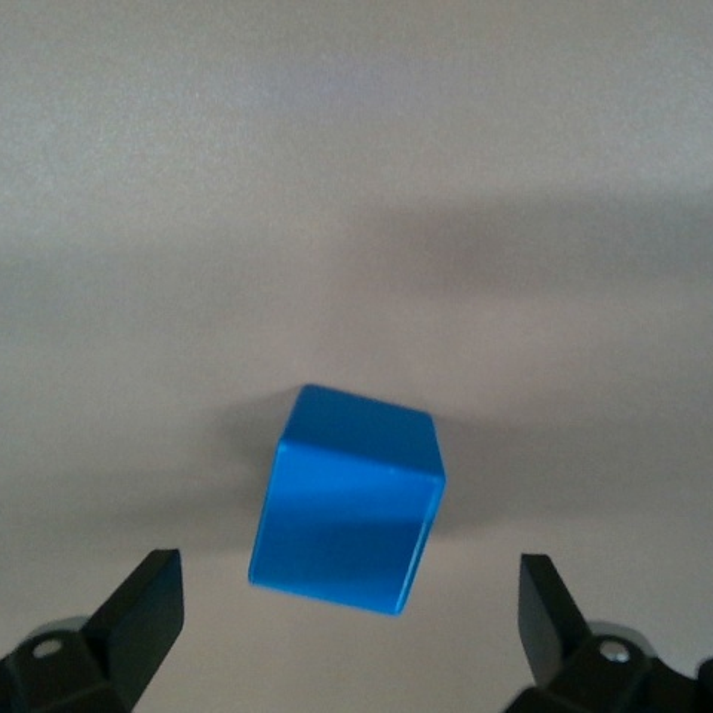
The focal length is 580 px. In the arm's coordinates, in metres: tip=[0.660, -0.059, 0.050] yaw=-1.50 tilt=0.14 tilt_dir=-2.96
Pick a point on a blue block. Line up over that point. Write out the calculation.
Blue block: pixel (355, 486)
Where the gripper would land: (357, 552)
Offset right in the image: about 0.000 m
Offset up in the image: about 0.022 m
Image right, in the arm's axes = (cos(yaw), sin(yaw)) = (cos(-1.50), sin(-1.50)) = (0.071, -0.997)
Image up, in the arm's axes = (-sin(yaw), cos(yaw)) = (0.997, 0.071)
Move = offset right * image right + offset up * image up = 0.000 * (0.071, -0.997) + 0.022 * (0.997, 0.071) = (0.022, 0.002) m
Target = tip + move = (0.660, -0.059) + (0.022, 0.002) = (0.682, -0.057) m
Length of the move = sqrt(0.022^2 + 0.002^2) = 0.022 m
Lined up to begin with (within 0.02 m)? 0.022 >= 0.02, so no
